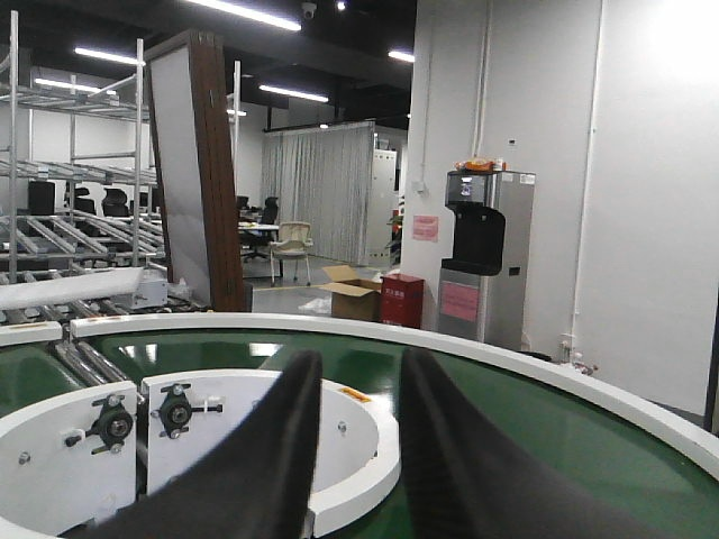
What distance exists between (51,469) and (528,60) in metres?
3.779

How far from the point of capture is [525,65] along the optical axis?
387.3 centimetres

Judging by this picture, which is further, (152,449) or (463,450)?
(152,449)

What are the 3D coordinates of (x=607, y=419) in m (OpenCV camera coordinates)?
(0.505, 0.343, 1.146)

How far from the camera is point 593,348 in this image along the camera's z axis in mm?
3509

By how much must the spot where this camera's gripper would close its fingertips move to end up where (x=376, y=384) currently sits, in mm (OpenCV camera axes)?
(39, 268, 1130)

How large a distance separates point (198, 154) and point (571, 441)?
156.4 centimetres

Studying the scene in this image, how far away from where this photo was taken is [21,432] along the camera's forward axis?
0.858 meters

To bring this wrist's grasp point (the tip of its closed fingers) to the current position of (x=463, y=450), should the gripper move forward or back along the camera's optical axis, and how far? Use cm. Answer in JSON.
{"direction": "back", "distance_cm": 3.6}

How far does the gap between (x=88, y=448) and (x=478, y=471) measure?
105.8 cm

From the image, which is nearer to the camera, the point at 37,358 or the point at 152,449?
the point at 152,449

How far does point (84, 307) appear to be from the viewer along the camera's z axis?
1.897 metres

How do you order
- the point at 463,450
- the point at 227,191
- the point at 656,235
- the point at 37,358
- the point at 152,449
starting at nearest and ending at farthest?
the point at 463,450 → the point at 152,449 → the point at 37,358 → the point at 227,191 → the point at 656,235

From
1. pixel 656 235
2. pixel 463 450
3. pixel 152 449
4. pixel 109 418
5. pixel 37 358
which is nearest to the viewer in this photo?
pixel 463 450

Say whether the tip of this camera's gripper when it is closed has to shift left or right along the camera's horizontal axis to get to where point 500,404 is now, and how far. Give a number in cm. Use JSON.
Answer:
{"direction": "right", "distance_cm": 29.5}

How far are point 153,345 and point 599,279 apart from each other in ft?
9.334

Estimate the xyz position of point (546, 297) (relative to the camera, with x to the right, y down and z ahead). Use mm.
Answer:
(1243, 300, 3716)

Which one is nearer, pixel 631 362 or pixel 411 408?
pixel 411 408

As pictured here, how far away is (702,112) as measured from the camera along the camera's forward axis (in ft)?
9.898

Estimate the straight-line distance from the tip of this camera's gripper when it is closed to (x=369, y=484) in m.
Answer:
0.672

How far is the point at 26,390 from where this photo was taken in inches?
43.48

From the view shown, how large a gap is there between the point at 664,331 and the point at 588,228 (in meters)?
0.743

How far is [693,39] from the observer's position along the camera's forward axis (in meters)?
3.048

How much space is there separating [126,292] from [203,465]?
1.978 metres

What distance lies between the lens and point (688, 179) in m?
3.073

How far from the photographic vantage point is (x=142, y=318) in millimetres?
1592

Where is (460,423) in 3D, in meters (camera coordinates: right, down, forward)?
(0.016, 0.028, 0.090)
